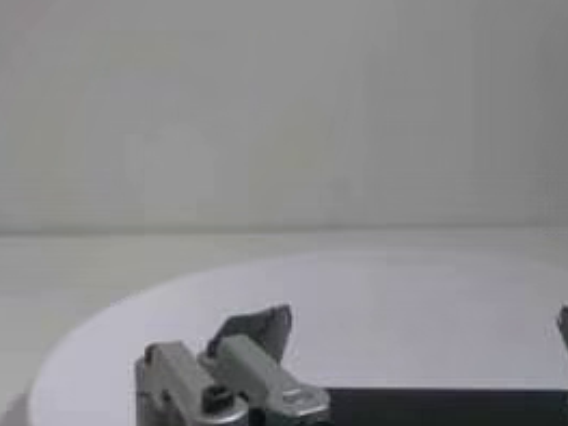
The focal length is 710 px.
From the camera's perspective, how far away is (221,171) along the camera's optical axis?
69.1cm

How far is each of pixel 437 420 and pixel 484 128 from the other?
0.56 meters

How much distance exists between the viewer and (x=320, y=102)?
67.1 centimetres

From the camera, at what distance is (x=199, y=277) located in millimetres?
454

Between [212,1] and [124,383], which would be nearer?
[124,383]

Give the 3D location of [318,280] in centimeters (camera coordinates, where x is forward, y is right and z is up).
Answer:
(48.4, 2.5, -4.4)

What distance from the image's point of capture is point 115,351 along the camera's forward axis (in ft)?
1.24

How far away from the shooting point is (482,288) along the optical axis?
47.1cm

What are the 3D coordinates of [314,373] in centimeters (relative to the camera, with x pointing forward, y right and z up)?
(39.6, 1.8, -8.6)

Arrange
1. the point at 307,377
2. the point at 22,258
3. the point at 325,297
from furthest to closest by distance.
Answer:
the point at 22,258
the point at 325,297
the point at 307,377

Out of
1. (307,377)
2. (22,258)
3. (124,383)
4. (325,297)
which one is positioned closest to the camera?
(124,383)

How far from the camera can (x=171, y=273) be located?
22.73 inches

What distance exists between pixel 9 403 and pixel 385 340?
20.1cm

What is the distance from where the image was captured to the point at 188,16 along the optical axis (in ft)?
2.16

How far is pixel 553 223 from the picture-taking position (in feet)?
2.27

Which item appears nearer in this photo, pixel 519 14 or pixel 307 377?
pixel 307 377

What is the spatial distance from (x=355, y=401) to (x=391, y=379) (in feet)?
0.74

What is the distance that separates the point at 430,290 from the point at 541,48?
313 millimetres

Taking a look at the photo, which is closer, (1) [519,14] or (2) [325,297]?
(2) [325,297]

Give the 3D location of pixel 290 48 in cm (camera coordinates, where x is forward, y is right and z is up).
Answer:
(66.0, 0.7, 15.4)

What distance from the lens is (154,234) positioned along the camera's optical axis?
2.300ft

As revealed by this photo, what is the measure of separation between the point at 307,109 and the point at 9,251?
0.29 metres

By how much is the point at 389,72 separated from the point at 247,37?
13.7 cm
